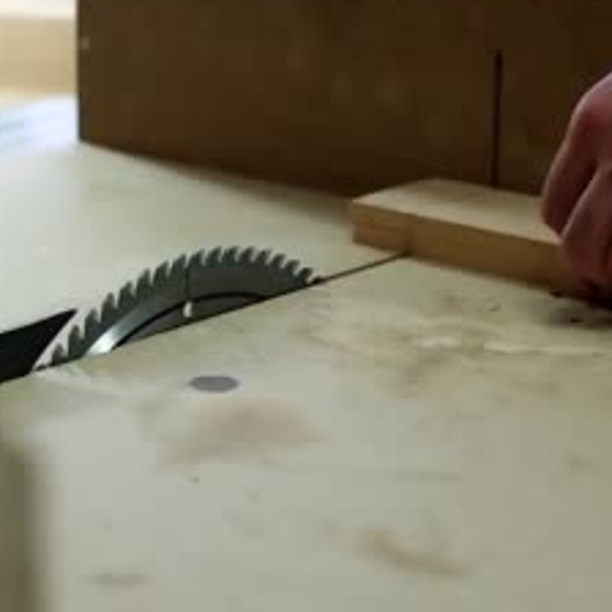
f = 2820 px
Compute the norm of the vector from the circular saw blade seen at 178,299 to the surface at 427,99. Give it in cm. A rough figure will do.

Approximately 29 centimeters.

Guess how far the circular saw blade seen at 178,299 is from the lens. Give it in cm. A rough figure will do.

Approximately 165 centimeters.

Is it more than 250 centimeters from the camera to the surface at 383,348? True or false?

False.

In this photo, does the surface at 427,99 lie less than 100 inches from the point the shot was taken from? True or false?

True.

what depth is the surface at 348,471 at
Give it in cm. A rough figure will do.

Approximately 147 centimeters.

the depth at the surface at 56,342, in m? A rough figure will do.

Approximately 1.65 meters.

